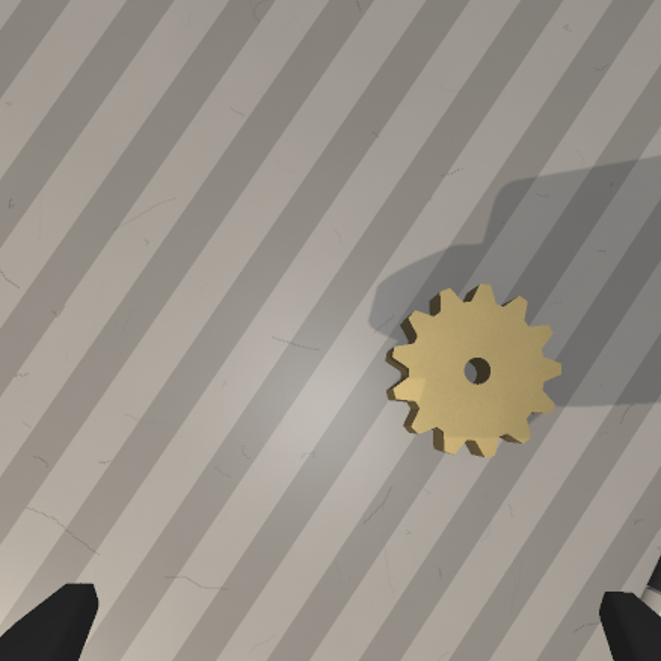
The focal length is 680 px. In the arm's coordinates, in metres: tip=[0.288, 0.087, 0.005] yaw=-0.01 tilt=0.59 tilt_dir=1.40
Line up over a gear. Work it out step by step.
Gear: pixel (495, 365)
Going straight down, the gripper lands at: (321, 514)
Gap right in the picture ≈ 0.051 m
Gap up in the picture ≈ 0.047 m
Picture right, in the arm's axes = (cos(yaw), sin(yaw)) = (cos(-0.01), sin(-0.01)) = (1.000, -0.010)
Picture up, in the arm's axes = (-sin(yaw), cos(yaw)) = (0.010, 1.000)
Move = gap right · picture right + gap up · picture up = 0.051 · (1.000, -0.010) + 0.047 · (0.010, 1.000) = (0.051, 0.046) m
New position = tip + move = (0.288, 0.087) + (0.051, 0.046) = (0.339, 0.133) m
Length of the move = √(0.051² + 0.046²) = 0.069 m
Lined up before moving (within 0.02 m)? 0.069 ≥ 0.02, so no
